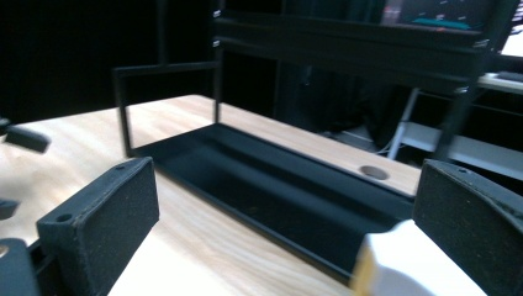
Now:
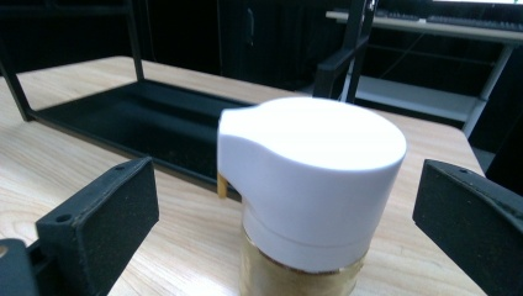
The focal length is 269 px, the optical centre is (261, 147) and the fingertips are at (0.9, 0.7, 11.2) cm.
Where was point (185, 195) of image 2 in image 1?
[269, 256]
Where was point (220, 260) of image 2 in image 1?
out of view
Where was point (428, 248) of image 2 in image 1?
out of view
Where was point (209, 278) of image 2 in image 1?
out of view
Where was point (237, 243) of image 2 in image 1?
out of view
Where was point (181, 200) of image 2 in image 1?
[266, 261]
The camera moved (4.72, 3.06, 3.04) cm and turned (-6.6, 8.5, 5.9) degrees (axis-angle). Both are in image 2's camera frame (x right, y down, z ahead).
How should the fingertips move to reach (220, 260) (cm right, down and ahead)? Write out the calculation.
Match in image 1: out of view, so can't triangulate
Depth by eye ≈ 21.6 cm
Right of the camera = (x − centre x) × depth ÷ focal length = (220 − 261) × 21.6 ÷ 269 = -3.3 cm
Down from the camera = (y − centre y) × depth ÷ focal length = (260 − 147) × 21.6 ÷ 269 = 9.1 cm
From the fingertips = (right, down, depth) − fingertips = (-3.3, 9.1, 21.6) − (0.9, 0.7, 11.2) = (-4.2, 8.4, 10.4) cm
If I closed now, would that point be between the fingertips? no
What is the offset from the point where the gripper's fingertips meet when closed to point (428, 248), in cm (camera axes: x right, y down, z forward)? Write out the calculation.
Match in image 1: out of view, so can't triangulate
Depth by eye ≈ 24.9 cm
Right of the camera ≈ 15.7 cm
Down from the camera ≈ 9.4 cm
From the fingertips = (right, down, depth) − fingertips = (15.7, 9.4, 24.9) − (0.9, 0.7, 11.2) = (14.8, 8.7, 13.7) cm
If I closed now, would that point be between the fingertips? no
